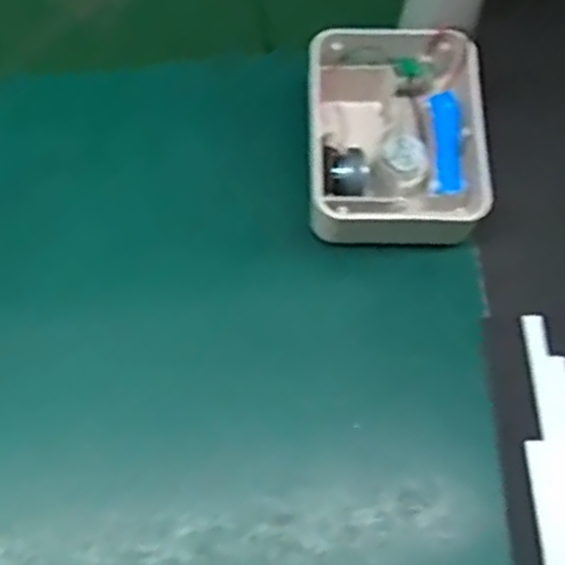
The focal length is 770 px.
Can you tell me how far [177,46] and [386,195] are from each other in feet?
1.06

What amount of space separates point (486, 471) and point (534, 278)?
0.380 feet

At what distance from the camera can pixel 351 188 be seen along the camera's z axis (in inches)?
17.47

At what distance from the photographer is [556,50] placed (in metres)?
0.49

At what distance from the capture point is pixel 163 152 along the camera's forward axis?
0.47 meters

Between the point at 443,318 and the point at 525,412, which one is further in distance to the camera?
the point at 443,318

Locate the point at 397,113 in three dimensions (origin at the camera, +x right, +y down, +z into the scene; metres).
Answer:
(0.070, -0.104, 0.477)

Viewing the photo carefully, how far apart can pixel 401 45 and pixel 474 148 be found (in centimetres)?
8.1

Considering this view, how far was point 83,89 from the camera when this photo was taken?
1.527 feet

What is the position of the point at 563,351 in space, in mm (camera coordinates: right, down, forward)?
(158, 39, 447)

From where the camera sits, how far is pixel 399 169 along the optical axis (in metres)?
0.45

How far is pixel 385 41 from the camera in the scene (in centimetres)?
47.5

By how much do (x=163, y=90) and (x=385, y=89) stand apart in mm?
137

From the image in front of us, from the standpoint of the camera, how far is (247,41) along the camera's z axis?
0.65 metres

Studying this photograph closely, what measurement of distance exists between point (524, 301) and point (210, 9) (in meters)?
0.38

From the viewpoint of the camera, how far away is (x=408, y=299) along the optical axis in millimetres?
472

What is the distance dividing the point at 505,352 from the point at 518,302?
31 mm

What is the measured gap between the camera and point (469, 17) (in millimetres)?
467

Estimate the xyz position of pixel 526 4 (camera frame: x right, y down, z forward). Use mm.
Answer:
(151, -172, 487)
